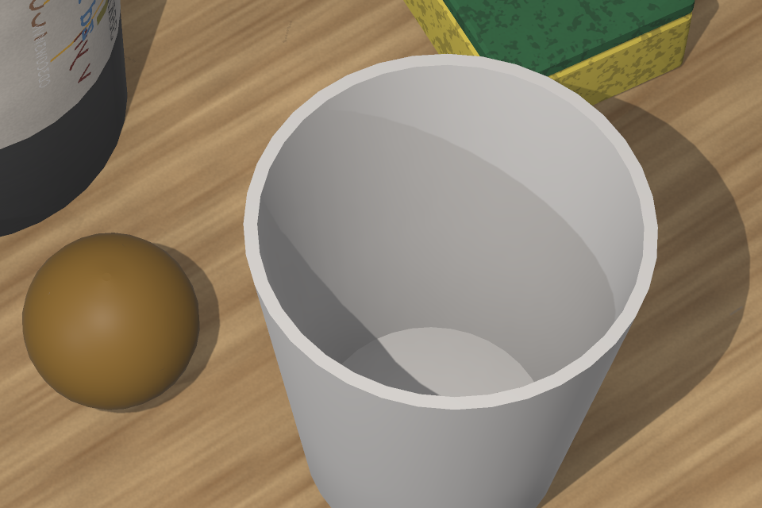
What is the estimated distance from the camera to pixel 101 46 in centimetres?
74.4

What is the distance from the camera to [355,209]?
71.3 cm

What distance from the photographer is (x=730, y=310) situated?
76.8 centimetres

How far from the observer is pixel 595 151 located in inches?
26.79

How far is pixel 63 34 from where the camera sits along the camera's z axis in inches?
28.29

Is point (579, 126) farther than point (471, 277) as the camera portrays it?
No

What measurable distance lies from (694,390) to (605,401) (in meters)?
0.022

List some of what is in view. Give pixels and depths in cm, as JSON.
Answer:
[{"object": "ball", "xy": [110, 321], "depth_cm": 71.6}]

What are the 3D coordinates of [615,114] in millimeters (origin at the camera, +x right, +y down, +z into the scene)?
(61, -36, 797)

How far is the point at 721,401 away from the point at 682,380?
11 millimetres

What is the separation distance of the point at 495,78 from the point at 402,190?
45 millimetres

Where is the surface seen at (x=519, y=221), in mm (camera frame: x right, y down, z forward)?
(33, -8, 718)

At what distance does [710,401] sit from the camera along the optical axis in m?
0.755

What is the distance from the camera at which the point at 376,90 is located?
0.684 m

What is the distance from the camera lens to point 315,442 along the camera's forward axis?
2.291 feet

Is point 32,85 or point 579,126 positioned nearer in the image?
point 579,126

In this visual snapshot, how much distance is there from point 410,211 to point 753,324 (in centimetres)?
10.1

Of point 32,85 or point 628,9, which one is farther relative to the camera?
point 628,9
